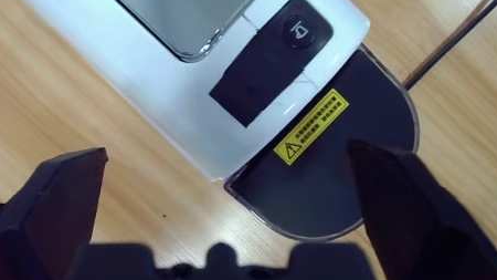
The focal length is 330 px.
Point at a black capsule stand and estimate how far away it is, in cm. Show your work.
Location: (305, 199)
Edges: (270, 226), (405, 91)
Span in the image = sqrt((405 - 270)**2 + (226 - 91)**2) = 191 px
Actual span ~ 10.1 cm
Depth = focal length * actual span / span in the image = 330 * 10.1 / 191 = 17.5 cm
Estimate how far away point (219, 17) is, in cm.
11.8
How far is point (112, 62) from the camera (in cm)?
13.8
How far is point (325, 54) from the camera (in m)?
0.120
